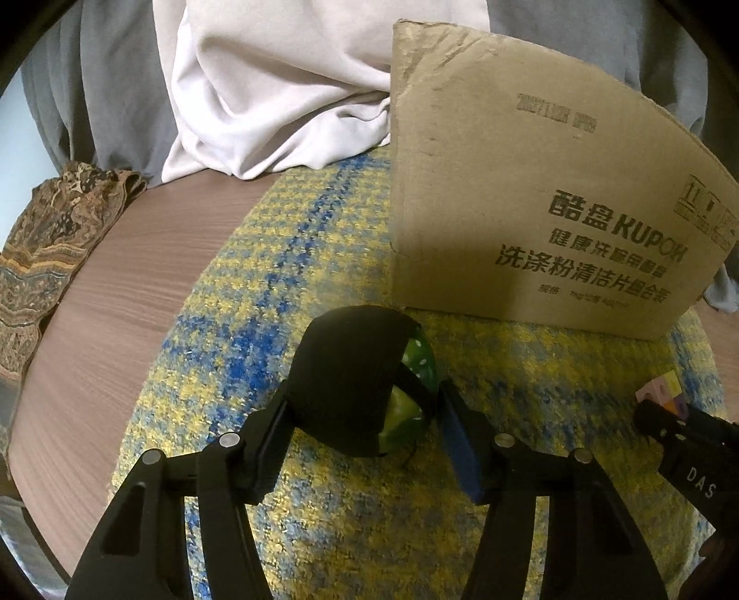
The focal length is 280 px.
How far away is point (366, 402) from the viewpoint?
0.085 meters

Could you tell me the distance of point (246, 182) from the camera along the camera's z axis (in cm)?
31.1

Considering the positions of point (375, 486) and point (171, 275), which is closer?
point (375, 486)

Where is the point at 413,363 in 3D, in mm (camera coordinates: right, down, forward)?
(16, 17, 92)

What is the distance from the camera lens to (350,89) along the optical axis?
28.2 cm

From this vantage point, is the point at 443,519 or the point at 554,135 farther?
the point at 443,519

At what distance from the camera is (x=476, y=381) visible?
0.142 metres

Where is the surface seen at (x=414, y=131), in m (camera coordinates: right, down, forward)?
(0.017, -0.064, 0.085)

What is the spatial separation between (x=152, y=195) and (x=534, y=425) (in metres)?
0.567

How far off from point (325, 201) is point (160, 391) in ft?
0.706

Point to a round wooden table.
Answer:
[116,323]

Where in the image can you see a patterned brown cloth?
(51, 259)

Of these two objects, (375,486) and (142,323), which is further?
(142,323)

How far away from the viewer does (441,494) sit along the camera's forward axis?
0.108m

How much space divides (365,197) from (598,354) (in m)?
0.239

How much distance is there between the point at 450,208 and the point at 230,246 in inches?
7.60

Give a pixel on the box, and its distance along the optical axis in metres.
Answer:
[531,185], 0.089 metres

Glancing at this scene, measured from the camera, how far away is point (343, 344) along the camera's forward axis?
3.67 inches

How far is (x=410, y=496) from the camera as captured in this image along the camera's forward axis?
0.109 meters

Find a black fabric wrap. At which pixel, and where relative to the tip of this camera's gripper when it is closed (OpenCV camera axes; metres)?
(365, 383), offset (0.000, -0.013, -0.044)

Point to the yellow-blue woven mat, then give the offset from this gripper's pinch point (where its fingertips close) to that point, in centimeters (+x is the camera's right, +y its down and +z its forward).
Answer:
(259,286), offset (-7.5, -5.3, 6.1)

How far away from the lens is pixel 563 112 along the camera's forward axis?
0.203 feet
